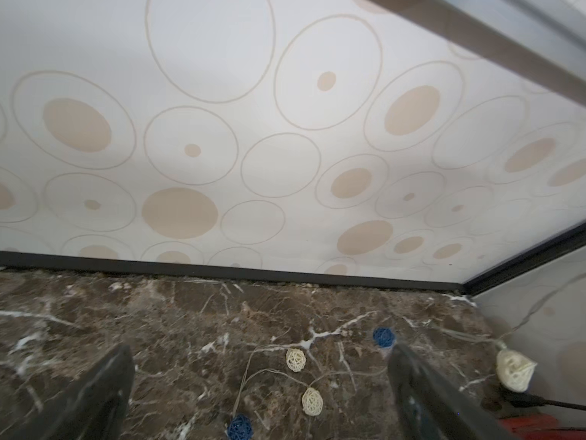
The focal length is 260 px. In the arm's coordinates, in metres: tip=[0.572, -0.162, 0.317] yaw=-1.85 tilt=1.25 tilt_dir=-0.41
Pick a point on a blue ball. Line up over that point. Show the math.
Blue ball: at (244, 427)
Where the gripper would land: (171, 434)
Error right in the picture ≈ 0.090 m
Error up in the picture ≈ 0.009 m
Picture right, in the arm's axes = (cos(yaw), sin(yaw)) = (cos(-1.85), sin(-1.85)) = (-0.276, -0.961)
Picture up, in the arm's axes = (-sin(yaw), cos(yaw)) = (0.961, -0.276)
Move = error right × picture right + error up × picture up = 0.090 × (-0.276, -0.961) + 0.009 × (0.961, -0.276) = (-0.016, -0.089) m
Target = tip + move = (0.572, -0.162) + (-0.016, -0.089) = (0.556, -0.251) m
Length of the move = √((-0.016)² + (-0.089)²) = 0.090 m
Lined up before the move (within 0.02 m)? 0.090 ≥ 0.02, so no
